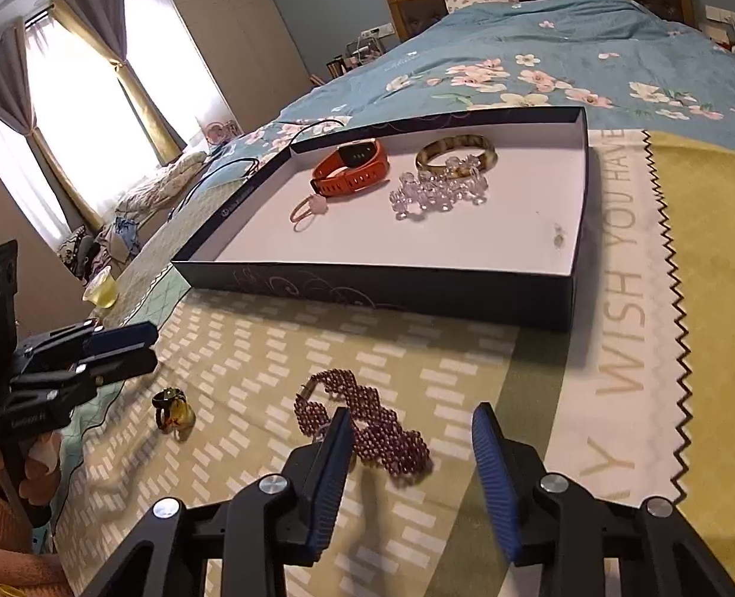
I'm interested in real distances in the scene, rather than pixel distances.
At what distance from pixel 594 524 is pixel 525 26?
1.64 m

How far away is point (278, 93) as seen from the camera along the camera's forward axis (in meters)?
2.44

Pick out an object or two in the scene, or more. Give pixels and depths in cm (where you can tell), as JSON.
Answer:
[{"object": "patterned cloth", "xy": [265, 355], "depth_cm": 20.0}, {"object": "purple beaded bracelet", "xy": [366, 433]}]

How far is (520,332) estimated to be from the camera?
0.474 feet

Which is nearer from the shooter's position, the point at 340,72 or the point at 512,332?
the point at 512,332

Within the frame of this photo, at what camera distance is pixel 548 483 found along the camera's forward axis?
6.7cm

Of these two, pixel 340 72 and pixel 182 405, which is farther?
pixel 340 72

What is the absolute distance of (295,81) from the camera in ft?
8.33

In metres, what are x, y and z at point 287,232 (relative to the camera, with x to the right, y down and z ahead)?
(-0.065, -0.054, 0.290)

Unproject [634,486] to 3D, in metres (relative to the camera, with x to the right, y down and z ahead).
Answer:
(0.084, 0.060, 0.082)

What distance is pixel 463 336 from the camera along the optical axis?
0.15 metres

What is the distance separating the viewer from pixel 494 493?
0.259ft

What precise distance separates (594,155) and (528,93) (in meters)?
0.38

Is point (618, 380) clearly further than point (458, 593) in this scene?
Yes

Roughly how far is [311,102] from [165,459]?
1.27 m

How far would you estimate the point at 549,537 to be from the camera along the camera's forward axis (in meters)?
0.06

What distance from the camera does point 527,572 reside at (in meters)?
0.08

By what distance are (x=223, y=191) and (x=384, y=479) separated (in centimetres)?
46.6
